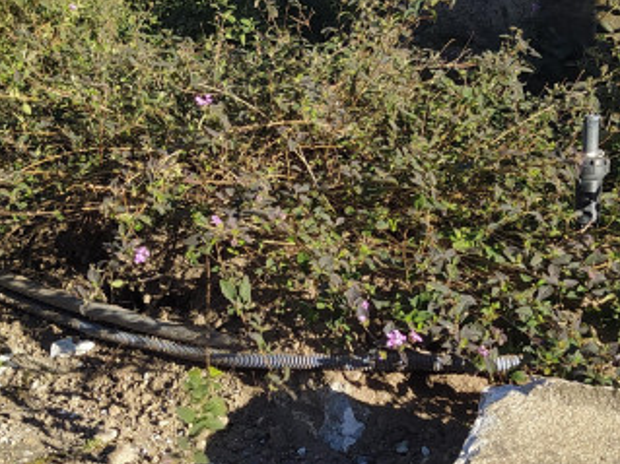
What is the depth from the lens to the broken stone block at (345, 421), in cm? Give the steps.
Edge pixels: (342, 392), (342, 452)
Physical span across the view ≈ 15.7 cm
Apparent span = 452 - 392 = 60 px
Focal length ≈ 1220 px
Depth = focal length × physical span / apparent span = 1220 × 15.7 / 60 = 319.2 cm
